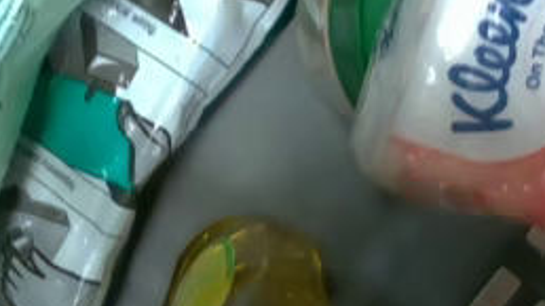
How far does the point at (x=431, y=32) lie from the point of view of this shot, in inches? 3.7 inches
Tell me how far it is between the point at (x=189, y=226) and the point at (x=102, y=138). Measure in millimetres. 40 millimetres
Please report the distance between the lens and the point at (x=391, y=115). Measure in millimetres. 98 millimetres
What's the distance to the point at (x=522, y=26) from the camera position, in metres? 0.092 metres
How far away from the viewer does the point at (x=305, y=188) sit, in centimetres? 20.7 centimetres
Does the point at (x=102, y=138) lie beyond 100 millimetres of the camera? yes
